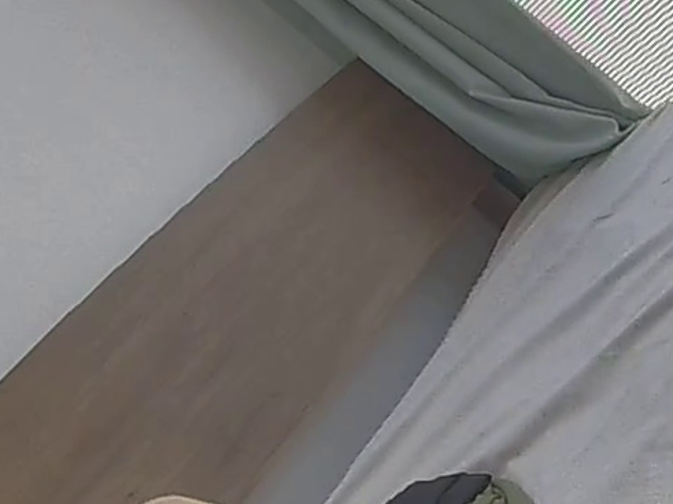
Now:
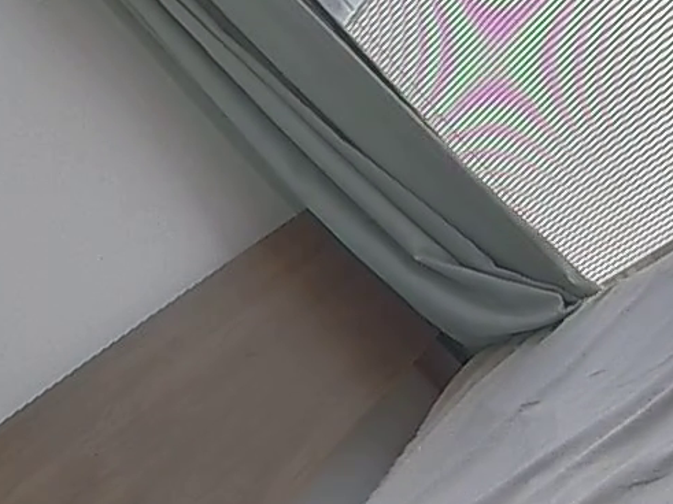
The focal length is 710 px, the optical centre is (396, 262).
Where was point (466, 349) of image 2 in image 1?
[525, 182]
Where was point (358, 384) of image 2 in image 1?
[426, 223]
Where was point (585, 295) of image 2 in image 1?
[639, 117]
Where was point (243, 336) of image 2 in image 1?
[308, 187]
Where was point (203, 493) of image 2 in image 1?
[290, 340]
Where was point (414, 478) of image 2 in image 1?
[494, 302]
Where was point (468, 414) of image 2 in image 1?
[537, 239]
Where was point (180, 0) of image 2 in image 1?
out of view
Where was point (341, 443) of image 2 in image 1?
[414, 281]
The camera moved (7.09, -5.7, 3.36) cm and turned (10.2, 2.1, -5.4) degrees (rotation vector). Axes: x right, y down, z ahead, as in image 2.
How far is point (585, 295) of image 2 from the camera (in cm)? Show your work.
Match in image 1: (639, 117)
Lens distortion: too large to triangulate
Estimated depth ≈ 131.5 cm
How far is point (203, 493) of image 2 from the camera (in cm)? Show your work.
Match in image 1: (290, 340)
Lens distortion: too large to triangulate
Estimated depth ≈ 110.2 cm
